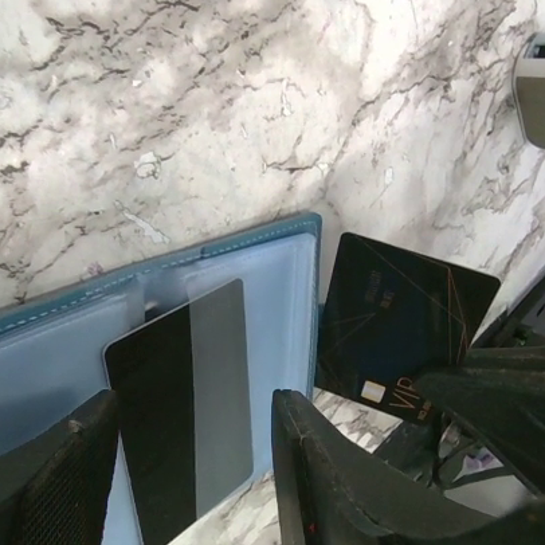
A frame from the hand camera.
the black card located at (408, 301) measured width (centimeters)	5.5
